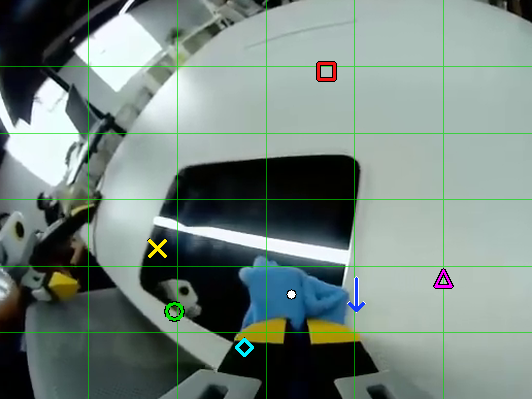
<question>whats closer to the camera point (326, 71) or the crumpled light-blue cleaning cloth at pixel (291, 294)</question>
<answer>crumpled light-blue cleaning cloth at pixel (291, 294)</answer>
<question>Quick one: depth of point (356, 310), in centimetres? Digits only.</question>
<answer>10.9</answer>
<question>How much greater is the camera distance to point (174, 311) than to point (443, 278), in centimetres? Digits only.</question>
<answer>8.2</answer>
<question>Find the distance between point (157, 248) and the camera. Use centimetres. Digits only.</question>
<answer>22.4</answer>
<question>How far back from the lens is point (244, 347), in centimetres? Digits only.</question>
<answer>7.1</answer>
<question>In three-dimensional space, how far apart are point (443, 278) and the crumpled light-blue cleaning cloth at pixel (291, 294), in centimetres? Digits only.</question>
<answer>9.4</answer>
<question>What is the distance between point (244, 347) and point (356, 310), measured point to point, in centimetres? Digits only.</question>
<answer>7.4</answer>
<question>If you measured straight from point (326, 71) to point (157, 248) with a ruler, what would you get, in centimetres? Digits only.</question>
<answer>30.2</answer>
